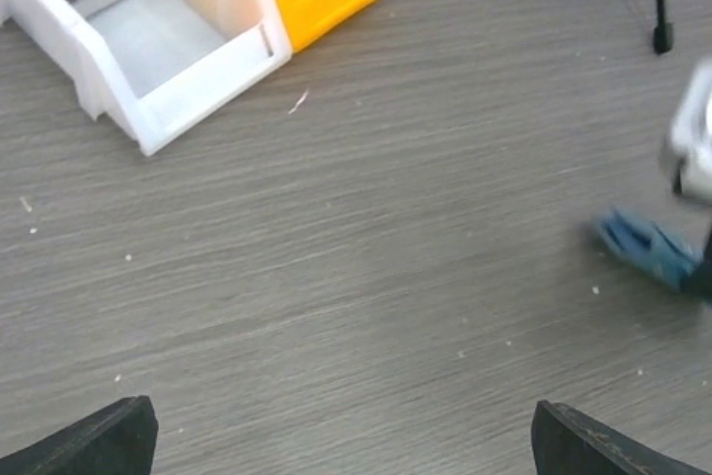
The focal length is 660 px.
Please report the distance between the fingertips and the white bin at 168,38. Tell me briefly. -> Around 38 centimetres, I'd say.
